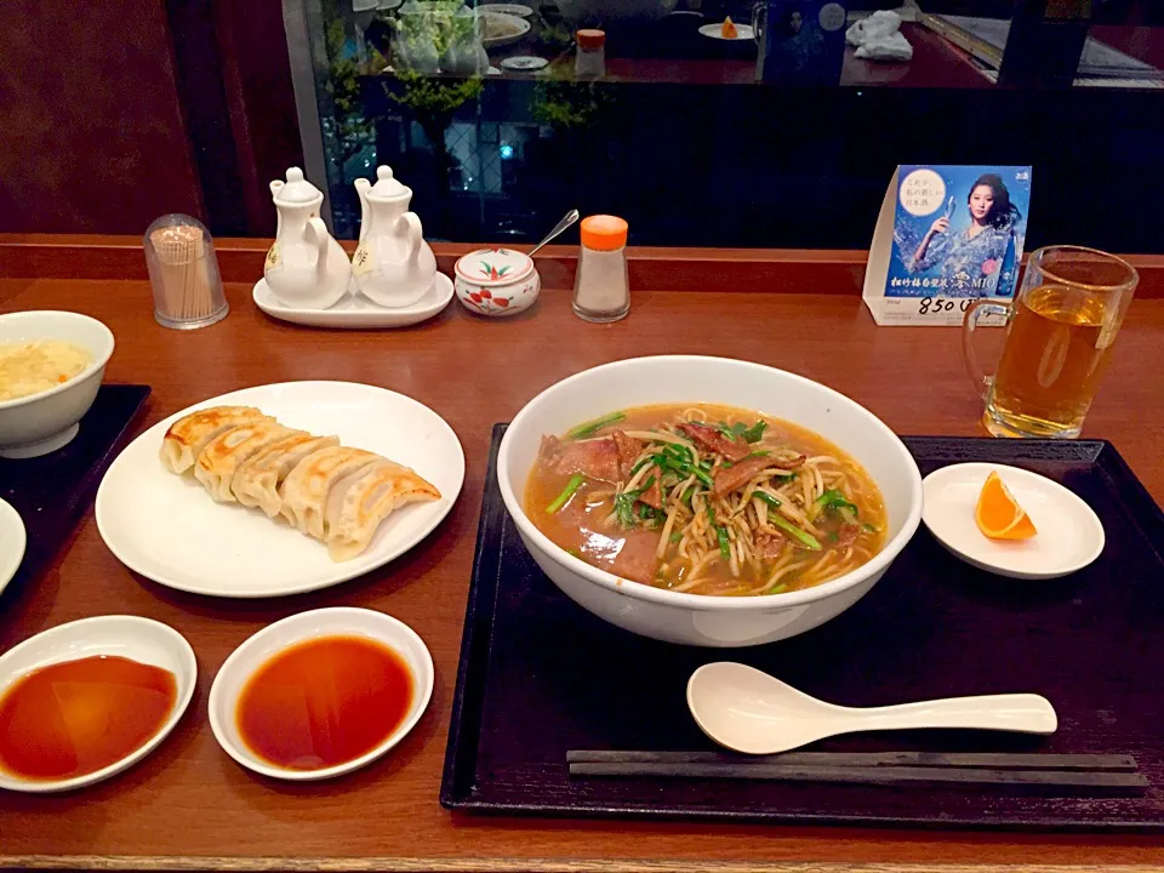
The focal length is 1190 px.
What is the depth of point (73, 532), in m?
0.591
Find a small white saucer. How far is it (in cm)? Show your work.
Location: (315, 631)
Edges: (211, 713), (424, 645)
Span in the image = sqrt((424 - 211)^2 + (713 - 645)^2) = 224 px
True span: about 9.6 cm
Distance = focal length * true span / span in the image = 1190 * 9.6 / 224 = 51.0 cm
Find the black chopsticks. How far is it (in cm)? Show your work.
Location: (882, 770)
Edges: (566, 760), (1143, 780)
Span in the image = sqrt((1143 - 566)^2 + (780 - 760)^2) = 577 px
True span: about 22.4 cm
Distance = focal length * true span / span in the image = 1190 * 22.4 / 577 = 46.2 cm
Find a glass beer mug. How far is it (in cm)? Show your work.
Location: (1051, 341)
Edges: (1005, 435), (1097, 251)
Span in the image = sqrt((1097 - 1005)^2 + (435 - 251)^2) = 206 px
True span: about 11.4 cm
Distance = focal length * true span / span in the image = 1190 * 11.4 / 206 = 65.9 cm
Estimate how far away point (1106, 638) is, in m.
0.521
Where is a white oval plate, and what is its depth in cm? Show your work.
Location: (260, 542)
Edges: (107, 542), (460, 444)
Span in the image = sqrt((460 - 107)^2 + (542 - 444)^2) = 366 px
True span: about 18.6 cm
Distance = focal length * true span / span in the image = 1190 * 18.6 / 366 = 60.5 cm
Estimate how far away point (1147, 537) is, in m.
0.574
